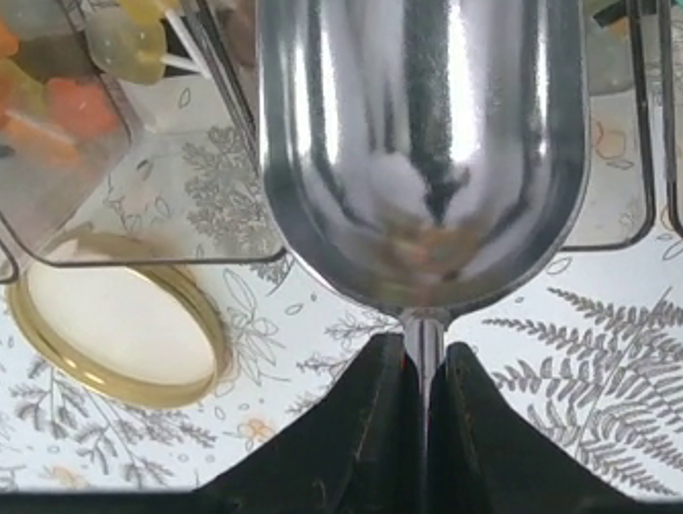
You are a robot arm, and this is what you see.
> Say the depth of point <530, 218>. Answer in m. Digits only.
0.120
> Can you tell how much farther the camera is from point <86, 328> than from point <510, 345>? Answer in m. Digits only.
0.063
> Work out how far point <86, 328> is from point <21, 142>. Answer in m. Digits only.
0.125
> am i right that point <495, 461> is further from camera than point <21, 142>
nope
